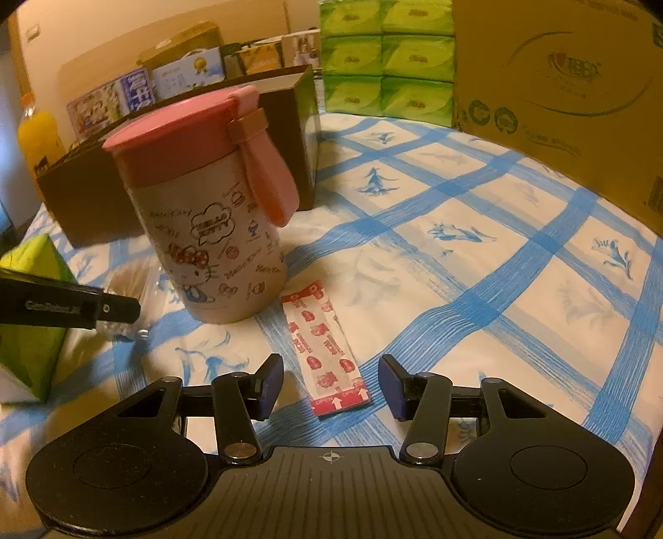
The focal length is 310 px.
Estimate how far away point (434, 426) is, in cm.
6.7
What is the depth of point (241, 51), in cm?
60.9
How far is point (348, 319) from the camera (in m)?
0.192
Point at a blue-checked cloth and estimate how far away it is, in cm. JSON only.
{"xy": [456, 257], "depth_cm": 22.0}
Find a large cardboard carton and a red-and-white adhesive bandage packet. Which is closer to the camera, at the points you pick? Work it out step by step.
Large cardboard carton: pixel (558, 81), depth: about 23.5 cm
Red-and-white adhesive bandage packet: pixel (332, 377), depth: about 16.3 cm
Compare the depths: 16.3 < 23.5
Answer: red-and-white adhesive bandage packet
